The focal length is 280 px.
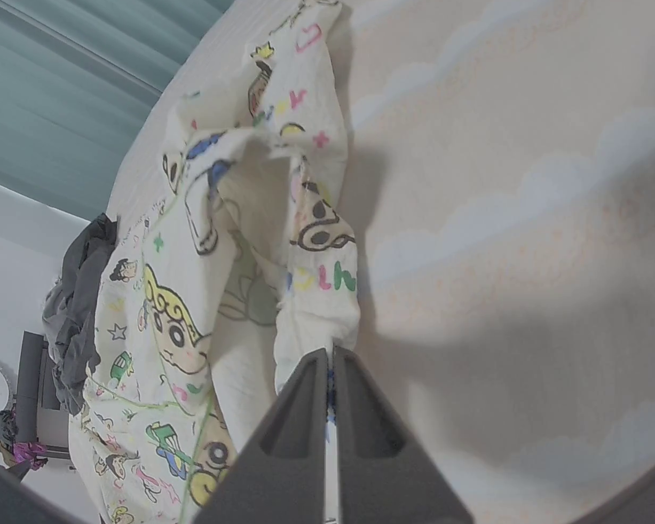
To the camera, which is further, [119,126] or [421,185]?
[119,126]

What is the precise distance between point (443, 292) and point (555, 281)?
0.114 ft

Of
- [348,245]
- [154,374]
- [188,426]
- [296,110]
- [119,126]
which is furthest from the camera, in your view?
[119,126]

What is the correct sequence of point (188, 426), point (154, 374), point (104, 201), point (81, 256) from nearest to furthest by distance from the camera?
point (188, 426)
point (154, 374)
point (81, 256)
point (104, 201)

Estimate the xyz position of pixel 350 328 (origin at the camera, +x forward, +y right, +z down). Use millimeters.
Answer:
(93, 8, 22)

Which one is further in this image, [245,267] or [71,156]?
[71,156]

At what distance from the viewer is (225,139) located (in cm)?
7.7

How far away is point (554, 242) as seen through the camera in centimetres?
6.6

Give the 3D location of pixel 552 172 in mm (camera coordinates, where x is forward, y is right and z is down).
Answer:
(67, 69, -24)

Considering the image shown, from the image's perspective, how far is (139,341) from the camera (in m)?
0.28

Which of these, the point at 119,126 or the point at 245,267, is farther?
the point at 119,126

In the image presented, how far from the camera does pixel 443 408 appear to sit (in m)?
0.08

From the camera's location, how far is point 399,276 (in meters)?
0.10

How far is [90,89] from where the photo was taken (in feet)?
3.49

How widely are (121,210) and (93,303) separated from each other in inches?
14.50

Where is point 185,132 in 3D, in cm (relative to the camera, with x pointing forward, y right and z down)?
(9.7, -5.9, -5.1)

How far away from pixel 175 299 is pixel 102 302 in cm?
33.7

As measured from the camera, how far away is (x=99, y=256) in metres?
0.42

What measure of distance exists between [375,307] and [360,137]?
7.9 cm

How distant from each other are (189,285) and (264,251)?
3.0cm

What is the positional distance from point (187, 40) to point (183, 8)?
0.17 metres

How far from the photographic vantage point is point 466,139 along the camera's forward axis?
8.9 cm

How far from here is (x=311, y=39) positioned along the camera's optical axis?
0.405 ft
